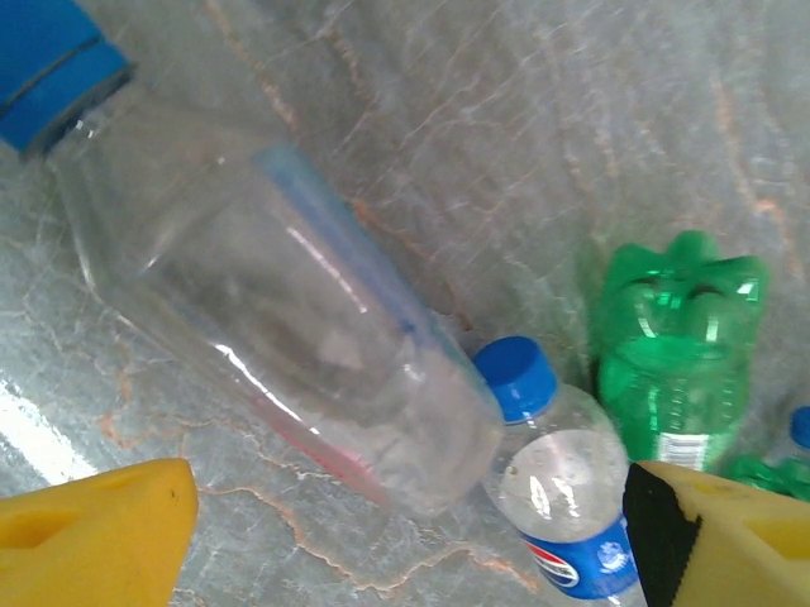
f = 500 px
Q: If a visual-servo error is the green bottle at (679, 312)'s pixel position minus the blue cap at (513, 366)'s, does the x part of that error point left or right?
A: right
Q: If this photo were flipped vertically, which side would the green bottle at (679, 312) be on, right or left?
A: right
